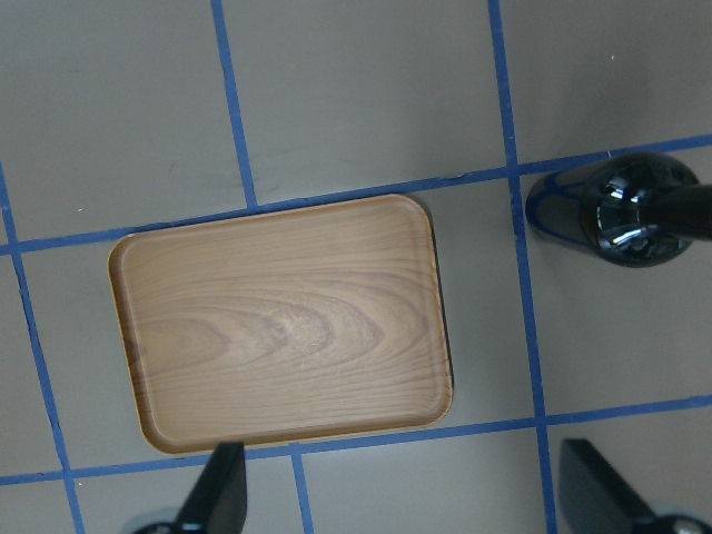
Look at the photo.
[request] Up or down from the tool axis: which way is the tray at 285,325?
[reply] down
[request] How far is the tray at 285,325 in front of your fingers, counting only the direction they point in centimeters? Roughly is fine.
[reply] 33
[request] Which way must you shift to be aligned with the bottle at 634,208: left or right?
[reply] right
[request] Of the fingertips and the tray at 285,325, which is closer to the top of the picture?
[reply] The tray at 285,325
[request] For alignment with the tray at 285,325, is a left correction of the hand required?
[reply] Yes
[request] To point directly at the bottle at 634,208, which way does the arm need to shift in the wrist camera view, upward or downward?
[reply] up
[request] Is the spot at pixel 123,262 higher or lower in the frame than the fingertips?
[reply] Higher
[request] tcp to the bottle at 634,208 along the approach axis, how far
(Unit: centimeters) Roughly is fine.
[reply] 15
